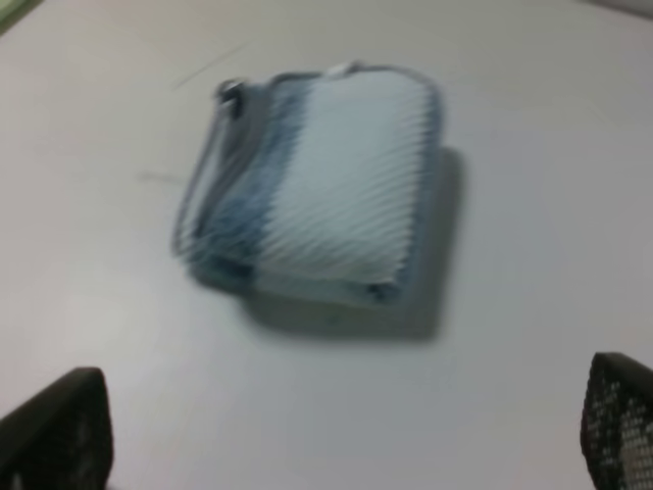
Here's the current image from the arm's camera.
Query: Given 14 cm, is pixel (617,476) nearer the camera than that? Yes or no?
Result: yes
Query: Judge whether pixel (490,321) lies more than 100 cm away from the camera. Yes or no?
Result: no
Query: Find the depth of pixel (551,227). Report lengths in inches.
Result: 19 in
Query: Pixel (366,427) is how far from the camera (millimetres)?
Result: 402 mm
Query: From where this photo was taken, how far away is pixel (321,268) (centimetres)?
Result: 41 cm
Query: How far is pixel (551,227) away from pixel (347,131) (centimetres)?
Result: 18 cm
